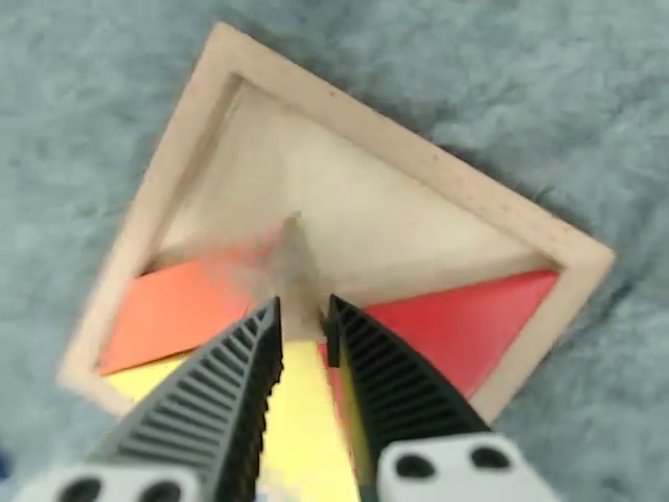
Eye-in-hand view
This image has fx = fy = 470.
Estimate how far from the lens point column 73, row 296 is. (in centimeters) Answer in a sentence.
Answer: Measured from the camera, point column 73, row 296 is 15.6 cm away.
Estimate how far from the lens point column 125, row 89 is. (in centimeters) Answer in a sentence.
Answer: Measured from the camera, point column 125, row 89 is 13.9 cm away.
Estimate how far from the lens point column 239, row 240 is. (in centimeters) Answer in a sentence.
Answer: Measured from the camera, point column 239, row 240 is 14.4 cm away.
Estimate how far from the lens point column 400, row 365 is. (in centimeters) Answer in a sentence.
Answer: Measured from the camera, point column 400, row 365 is 9.9 cm away.
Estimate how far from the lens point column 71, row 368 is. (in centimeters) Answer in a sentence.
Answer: Measured from the camera, point column 71, row 368 is 15.3 cm away.
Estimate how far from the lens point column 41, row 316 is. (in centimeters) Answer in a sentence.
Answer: Measured from the camera, point column 41, row 316 is 15.8 cm away.
